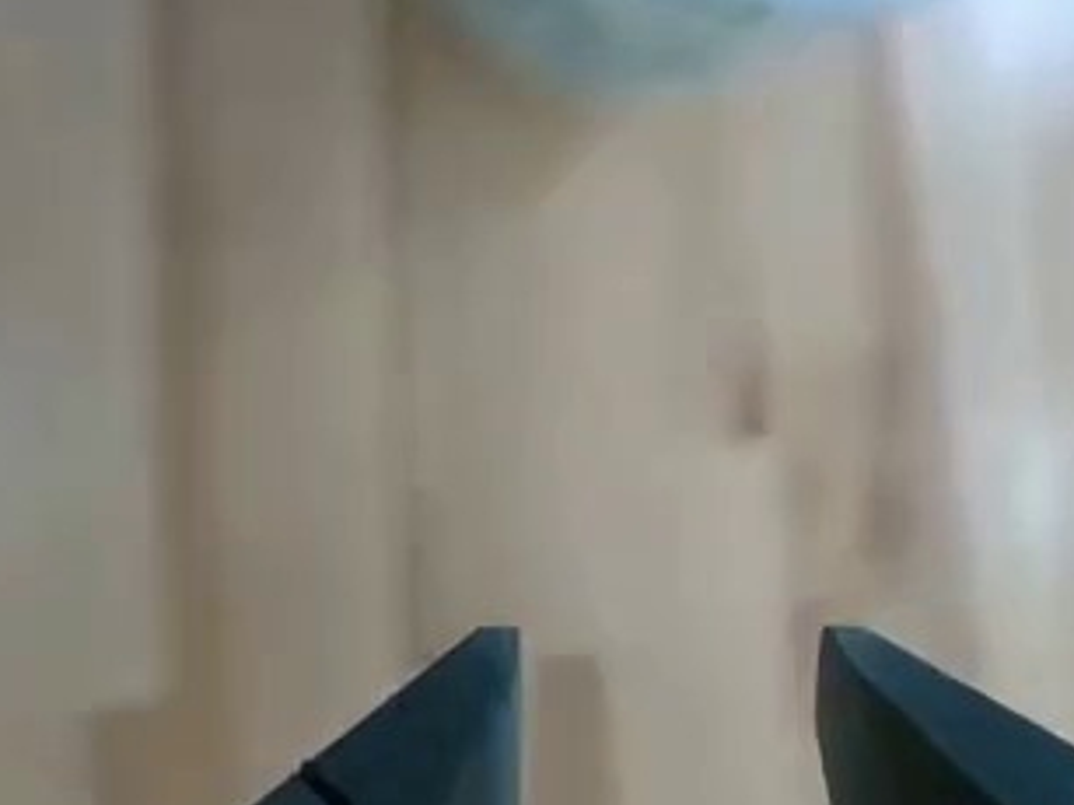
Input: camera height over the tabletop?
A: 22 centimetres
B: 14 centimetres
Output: A: 22 centimetres
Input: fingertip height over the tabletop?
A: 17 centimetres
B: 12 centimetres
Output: B: 12 centimetres
